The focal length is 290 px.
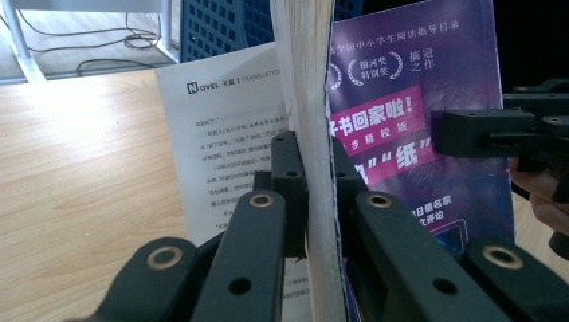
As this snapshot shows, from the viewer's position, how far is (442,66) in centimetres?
15.0

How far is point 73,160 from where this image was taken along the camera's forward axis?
0.888 ft

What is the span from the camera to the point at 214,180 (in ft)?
0.51

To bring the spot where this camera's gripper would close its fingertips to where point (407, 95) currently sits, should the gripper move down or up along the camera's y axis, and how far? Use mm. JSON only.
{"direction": "up", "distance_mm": 30}

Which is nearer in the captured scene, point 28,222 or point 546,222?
point 546,222

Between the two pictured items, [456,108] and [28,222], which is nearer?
[456,108]

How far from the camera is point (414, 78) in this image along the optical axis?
0.498 ft

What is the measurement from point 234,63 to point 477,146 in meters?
0.13

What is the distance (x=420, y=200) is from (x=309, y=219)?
10.5cm

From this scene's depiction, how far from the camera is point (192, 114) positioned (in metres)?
0.15

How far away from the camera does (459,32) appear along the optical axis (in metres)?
0.15

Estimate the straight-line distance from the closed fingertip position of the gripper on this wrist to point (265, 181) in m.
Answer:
0.02

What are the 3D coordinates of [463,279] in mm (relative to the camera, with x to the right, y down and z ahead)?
(29, 19, 47)

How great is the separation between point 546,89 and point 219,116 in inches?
7.80

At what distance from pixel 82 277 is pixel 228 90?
0.17 meters

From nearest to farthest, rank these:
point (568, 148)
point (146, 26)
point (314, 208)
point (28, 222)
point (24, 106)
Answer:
point (314, 208), point (568, 148), point (28, 222), point (24, 106), point (146, 26)

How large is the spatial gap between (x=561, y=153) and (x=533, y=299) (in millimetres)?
144

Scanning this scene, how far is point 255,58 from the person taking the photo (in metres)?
0.15

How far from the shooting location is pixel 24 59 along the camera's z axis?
1392mm

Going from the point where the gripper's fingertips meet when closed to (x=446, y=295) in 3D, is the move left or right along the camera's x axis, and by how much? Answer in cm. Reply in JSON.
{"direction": "right", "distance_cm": 2.0}

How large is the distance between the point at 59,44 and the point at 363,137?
204.6 centimetres

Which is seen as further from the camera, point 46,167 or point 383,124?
point 46,167

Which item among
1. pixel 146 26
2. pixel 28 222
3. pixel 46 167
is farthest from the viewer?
pixel 146 26

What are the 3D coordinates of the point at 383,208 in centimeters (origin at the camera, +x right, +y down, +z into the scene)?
(2.3, 1.1, 6.9)

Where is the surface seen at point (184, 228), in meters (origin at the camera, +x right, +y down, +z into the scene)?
(-0.084, 0.057, 0.244)

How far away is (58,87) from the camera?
35.0cm

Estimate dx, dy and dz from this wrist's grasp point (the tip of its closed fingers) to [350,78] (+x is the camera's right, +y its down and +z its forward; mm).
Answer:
(29, -38, 41)
